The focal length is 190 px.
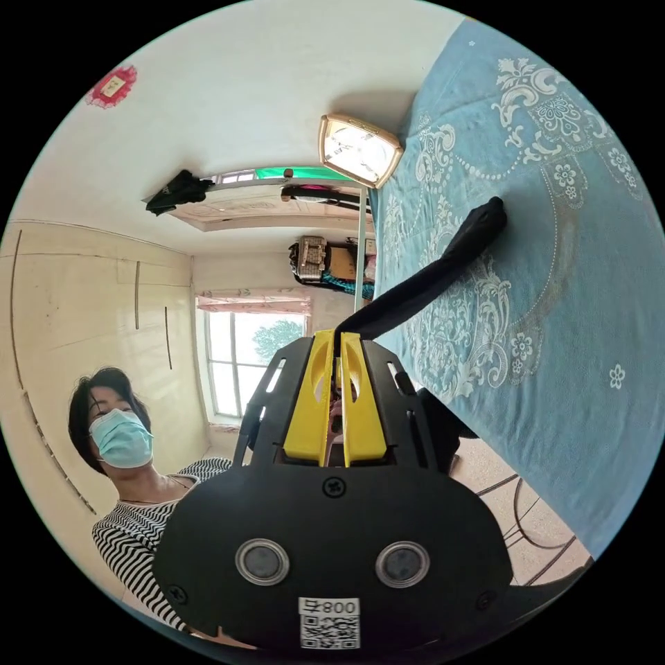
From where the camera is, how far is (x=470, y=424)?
1.101 ft

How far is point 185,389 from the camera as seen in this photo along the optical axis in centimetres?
349.4

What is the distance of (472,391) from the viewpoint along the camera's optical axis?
13.75 inches

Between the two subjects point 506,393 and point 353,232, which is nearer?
point 506,393

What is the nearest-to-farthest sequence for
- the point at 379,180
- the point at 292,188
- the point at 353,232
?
the point at 379,180
the point at 292,188
the point at 353,232

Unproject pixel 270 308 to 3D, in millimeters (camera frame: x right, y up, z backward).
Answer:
(-1274, 564, -3660)

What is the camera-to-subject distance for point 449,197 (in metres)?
0.412

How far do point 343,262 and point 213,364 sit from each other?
3845mm

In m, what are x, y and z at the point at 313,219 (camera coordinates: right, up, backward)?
(-0.283, 1.518, -2.224)

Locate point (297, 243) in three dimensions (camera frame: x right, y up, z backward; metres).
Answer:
(-0.578, 1.428, -2.728)

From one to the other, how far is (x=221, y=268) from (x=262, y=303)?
46.70 inches

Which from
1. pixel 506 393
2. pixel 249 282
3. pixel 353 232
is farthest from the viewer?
pixel 249 282

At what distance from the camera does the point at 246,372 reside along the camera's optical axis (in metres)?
4.294

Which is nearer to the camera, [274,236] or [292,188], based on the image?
[292,188]

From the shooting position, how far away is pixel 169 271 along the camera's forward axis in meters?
2.725

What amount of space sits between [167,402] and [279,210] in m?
3.955

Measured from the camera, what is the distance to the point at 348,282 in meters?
2.982

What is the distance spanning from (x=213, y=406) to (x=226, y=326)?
2.210m

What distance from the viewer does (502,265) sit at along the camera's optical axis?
270mm

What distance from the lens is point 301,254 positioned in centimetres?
262.8

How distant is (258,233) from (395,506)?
10.198 ft

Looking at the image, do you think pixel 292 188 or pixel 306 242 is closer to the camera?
pixel 292 188

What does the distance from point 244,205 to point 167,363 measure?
130.10 inches
